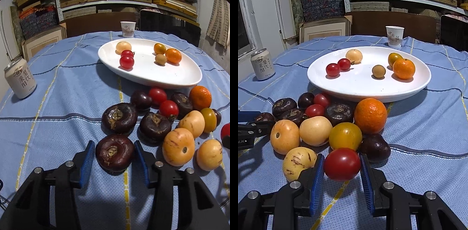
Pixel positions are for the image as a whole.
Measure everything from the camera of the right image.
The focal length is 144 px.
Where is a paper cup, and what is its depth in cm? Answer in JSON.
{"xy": [394, 36], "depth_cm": 44.2}
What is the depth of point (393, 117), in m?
0.204
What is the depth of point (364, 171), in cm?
9.8
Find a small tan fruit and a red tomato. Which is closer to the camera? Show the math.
Small tan fruit: pixel (378, 71), depth ≈ 26.5 cm
Red tomato: pixel (342, 165), depth ≈ 10.7 cm
Comparison: 10.7 < 26.5
Closer: red tomato
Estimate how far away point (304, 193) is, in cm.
7.3
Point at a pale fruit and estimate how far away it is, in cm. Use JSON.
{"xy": [354, 56], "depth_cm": 32.8}
